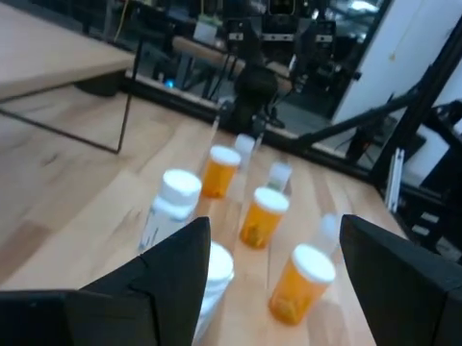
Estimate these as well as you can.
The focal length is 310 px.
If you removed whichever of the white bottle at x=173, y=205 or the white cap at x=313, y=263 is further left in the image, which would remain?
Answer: the white cap
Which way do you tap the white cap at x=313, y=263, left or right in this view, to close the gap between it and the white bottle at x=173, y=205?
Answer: left
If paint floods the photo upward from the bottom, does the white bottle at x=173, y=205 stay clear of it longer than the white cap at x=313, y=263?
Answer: yes
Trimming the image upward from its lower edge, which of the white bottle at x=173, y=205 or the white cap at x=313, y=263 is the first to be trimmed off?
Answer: the white cap
